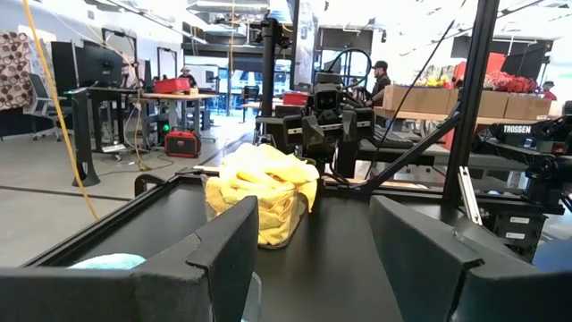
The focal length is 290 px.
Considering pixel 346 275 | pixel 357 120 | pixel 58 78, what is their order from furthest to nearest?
pixel 58 78
pixel 357 120
pixel 346 275

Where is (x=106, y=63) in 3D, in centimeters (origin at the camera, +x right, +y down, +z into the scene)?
(-253.1, -140.4, 400.0)

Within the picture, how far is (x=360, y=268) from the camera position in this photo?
439mm

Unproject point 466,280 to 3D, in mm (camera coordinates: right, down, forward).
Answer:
(35, 23, 57)

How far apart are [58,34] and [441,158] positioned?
5996 millimetres

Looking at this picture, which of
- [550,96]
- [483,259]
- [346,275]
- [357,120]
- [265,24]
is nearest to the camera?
[483,259]

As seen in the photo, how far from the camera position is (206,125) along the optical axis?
5455mm

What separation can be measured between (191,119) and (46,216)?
3.076 m

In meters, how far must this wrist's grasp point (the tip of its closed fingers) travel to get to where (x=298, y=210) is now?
0.429

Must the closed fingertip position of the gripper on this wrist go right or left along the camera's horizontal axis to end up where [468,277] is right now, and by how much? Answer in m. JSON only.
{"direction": "right", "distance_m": 0.025}

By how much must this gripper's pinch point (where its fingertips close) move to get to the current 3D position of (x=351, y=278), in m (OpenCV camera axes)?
(0.081, 0.146, 0.306)

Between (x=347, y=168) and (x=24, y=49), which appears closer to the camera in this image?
(x=347, y=168)

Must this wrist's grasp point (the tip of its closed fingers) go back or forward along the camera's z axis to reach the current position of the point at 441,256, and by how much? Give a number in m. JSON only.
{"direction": "back", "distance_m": 0.045}

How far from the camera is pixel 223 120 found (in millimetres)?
5569

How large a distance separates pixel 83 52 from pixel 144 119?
1.151m

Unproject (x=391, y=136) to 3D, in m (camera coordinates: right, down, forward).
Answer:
(0.434, -0.115, 1.212)

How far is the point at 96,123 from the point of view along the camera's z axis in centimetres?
393.6

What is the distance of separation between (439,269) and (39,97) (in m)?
7.002

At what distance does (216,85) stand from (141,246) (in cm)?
536.5

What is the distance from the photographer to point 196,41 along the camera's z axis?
545.0 centimetres

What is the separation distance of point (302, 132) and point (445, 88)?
202.0cm

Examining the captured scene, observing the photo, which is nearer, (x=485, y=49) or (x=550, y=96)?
(x=485, y=49)

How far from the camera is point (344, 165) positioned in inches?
46.13

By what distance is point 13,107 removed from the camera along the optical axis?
4.933 meters

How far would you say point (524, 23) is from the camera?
185.88 inches

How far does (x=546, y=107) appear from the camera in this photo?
6.499 feet
